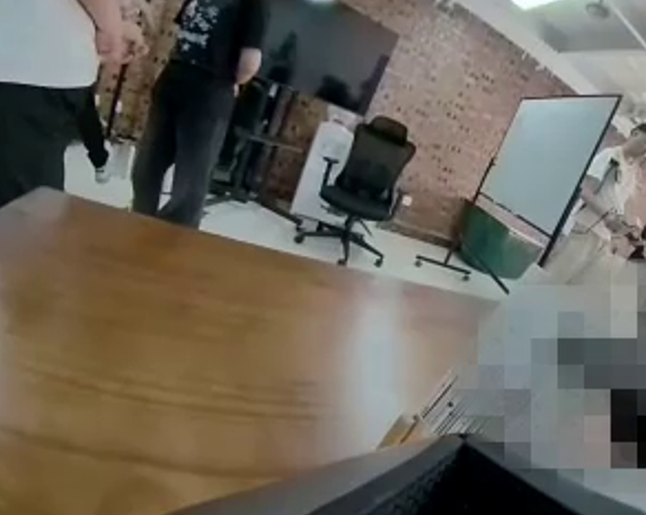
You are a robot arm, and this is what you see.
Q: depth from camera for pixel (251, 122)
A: approx. 2.48m
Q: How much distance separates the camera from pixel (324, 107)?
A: approx. 2.96m
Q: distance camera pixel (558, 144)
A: approx. 1.62m
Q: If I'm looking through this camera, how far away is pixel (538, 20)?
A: approx. 2.73m
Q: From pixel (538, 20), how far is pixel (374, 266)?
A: approx. 3.30m
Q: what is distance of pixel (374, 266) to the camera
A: approx. 2.58m
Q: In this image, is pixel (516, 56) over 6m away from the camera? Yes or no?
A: no
